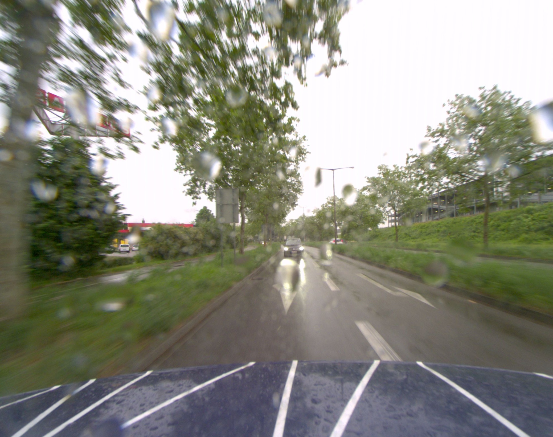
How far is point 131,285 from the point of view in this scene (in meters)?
8.69

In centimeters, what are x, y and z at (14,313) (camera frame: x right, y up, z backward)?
(-370, -137, -367)

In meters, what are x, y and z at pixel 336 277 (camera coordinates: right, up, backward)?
(2.68, -2.58, -10.28)

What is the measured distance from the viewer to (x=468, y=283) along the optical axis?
18.5 feet

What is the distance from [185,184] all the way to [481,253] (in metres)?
20.6

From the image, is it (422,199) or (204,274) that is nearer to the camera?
(204,274)

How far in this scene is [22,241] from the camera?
34.4 feet

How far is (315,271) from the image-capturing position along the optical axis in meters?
12.3

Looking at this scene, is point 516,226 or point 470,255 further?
point 516,226

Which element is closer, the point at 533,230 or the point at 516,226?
the point at 533,230

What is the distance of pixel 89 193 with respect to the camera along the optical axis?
12.0 m

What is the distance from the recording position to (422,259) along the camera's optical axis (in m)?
9.91

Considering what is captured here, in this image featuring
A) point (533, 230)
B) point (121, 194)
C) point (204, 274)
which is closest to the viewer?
point (204, 274)

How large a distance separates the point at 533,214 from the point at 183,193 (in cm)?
4368

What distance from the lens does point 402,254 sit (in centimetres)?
1187

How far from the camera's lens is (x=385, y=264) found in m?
11.1

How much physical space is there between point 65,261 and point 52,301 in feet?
23.3

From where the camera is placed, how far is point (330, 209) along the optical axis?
2481 inches

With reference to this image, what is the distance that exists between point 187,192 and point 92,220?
249 inches

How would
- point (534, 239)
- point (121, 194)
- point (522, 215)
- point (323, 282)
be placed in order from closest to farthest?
point (323, 282) → point (121, 194) → point (534, 239) → point (522, 215)

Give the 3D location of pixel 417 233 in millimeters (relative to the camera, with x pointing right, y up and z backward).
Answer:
(35857, -3747, -58525)

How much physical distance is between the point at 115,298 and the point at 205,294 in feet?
9.21

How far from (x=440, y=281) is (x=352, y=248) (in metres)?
14.2
